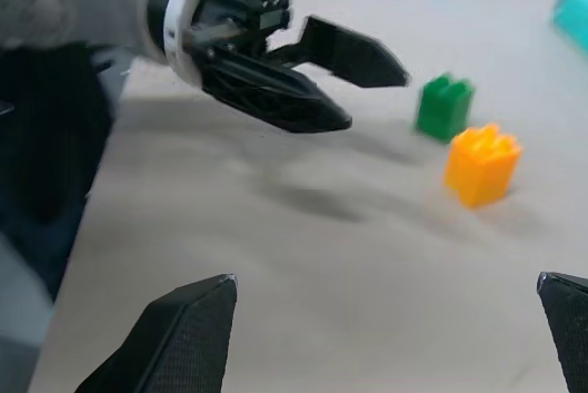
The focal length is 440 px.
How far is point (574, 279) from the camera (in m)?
0.090
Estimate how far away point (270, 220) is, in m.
0.246
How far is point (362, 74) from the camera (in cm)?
27.0
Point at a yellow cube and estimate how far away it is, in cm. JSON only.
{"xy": [484, 156], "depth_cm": 25.2}
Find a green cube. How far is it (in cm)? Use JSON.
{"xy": [445, 104], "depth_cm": 29.5}
